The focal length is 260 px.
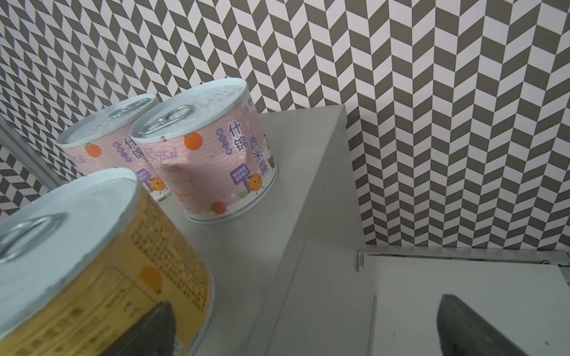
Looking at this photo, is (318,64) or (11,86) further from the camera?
(11,86)

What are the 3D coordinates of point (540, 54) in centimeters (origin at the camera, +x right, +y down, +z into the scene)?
(28.7, -13.2, 27.1)

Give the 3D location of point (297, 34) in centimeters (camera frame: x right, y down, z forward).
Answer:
(1.9, -18.3, 34.5)

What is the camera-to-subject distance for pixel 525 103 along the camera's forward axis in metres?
0.304

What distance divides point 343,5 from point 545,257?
501 mm

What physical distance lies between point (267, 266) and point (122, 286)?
0.063m

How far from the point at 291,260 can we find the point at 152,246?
0.236 feet

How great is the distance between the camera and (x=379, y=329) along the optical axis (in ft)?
1.362

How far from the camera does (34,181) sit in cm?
75.0

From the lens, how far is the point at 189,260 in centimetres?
11.9

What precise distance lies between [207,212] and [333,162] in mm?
109

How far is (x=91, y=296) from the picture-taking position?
0.082m

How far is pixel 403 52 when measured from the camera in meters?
0.315

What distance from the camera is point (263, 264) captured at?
0.133 metres

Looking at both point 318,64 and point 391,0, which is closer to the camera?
point 391,0

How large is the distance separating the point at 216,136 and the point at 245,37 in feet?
0.937

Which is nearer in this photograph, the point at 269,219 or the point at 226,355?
the point at 226,355

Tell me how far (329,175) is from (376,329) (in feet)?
1.080

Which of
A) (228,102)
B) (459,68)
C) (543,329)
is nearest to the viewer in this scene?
(228,102)

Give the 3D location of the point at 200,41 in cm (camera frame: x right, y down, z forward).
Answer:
(-12.7, -19.7, 39.7)

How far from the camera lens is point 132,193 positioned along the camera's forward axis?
0.099m

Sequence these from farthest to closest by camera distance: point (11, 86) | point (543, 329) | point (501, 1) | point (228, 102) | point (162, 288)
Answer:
1. point (11, 86)
2. point (543, 329)
3. point (501, 1)
4. point (228, 102)
5. point (162, 288)

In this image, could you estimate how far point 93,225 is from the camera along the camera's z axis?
0.091m
